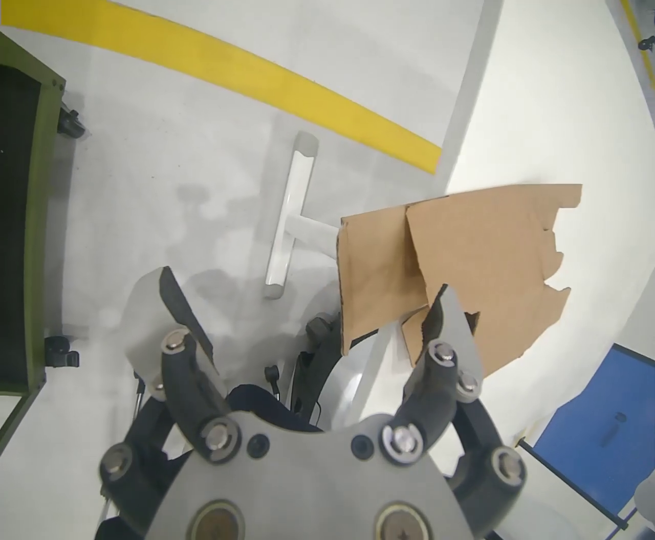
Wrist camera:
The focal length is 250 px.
The distance between the lens and point (436, 158) is 0.910 m.
Measured from the camera, the carton @ (476, 255) is 0.160 m away.
Between point (205, 396) and point (544, 87), the distance is 0.282 m.
